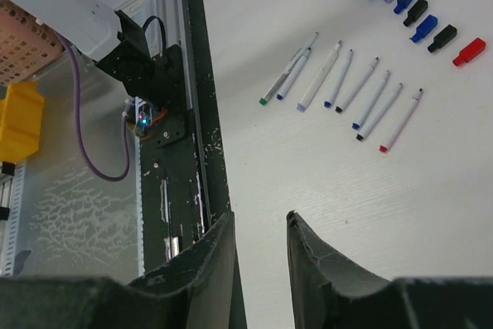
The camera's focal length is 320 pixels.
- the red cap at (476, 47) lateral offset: 237 mm right
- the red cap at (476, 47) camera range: 356 mm
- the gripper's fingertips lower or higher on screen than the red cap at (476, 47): lower
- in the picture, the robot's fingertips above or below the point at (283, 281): above
